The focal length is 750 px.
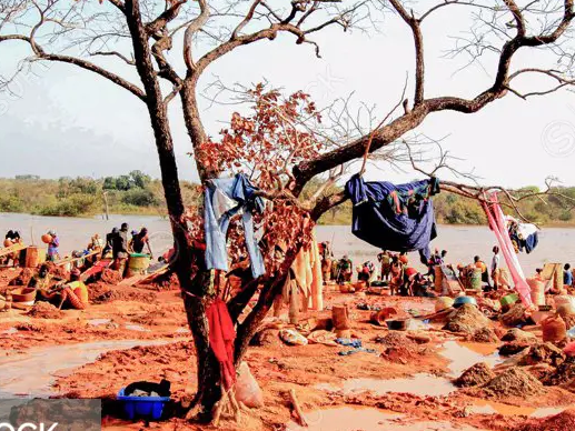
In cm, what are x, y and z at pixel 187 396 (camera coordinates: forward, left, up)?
(826, 108, -196)

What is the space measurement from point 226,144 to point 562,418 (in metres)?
4.51

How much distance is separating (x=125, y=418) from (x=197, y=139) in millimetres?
2915

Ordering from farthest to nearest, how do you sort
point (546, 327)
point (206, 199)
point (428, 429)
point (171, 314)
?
point (171, 314), point (546, 327), point (428, 429), point (206, 199)

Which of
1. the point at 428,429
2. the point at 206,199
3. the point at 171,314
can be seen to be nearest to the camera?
the point at 206,199

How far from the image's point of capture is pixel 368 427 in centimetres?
801

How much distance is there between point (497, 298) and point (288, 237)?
12.3 m

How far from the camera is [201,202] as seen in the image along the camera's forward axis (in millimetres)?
6954

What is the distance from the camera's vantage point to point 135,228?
4657cm

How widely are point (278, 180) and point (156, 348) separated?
19.3ft

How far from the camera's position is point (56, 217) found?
57826 mm

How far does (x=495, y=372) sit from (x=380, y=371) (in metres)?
1.66

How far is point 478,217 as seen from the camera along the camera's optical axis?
41.8m

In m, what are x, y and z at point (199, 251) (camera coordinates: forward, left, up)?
(7.26, 0.84, -0.35)

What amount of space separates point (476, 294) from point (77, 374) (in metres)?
11.8

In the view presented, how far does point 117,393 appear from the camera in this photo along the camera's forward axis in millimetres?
8330

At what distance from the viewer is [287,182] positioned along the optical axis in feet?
23.1

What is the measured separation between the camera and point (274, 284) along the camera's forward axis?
742 centimetres

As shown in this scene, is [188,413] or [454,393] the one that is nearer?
[188,413]

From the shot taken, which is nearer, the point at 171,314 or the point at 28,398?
the point at 28,398

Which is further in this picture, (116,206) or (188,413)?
(116,206)

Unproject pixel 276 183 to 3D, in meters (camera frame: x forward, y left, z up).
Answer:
(6.94, 0.10, 0.30)

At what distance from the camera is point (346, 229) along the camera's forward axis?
148ft
